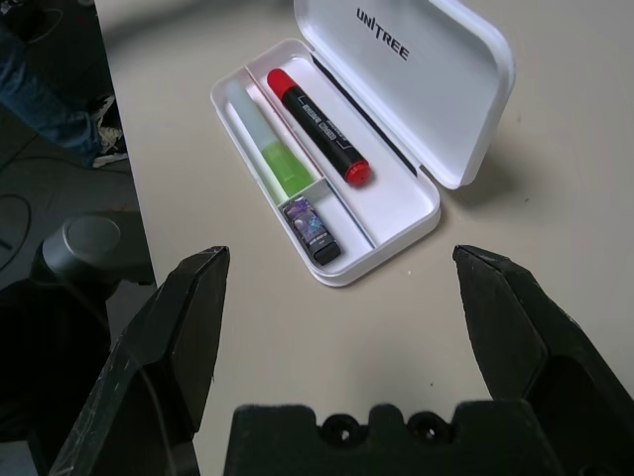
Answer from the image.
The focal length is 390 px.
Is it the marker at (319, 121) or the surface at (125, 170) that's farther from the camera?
surface at (125, 170)
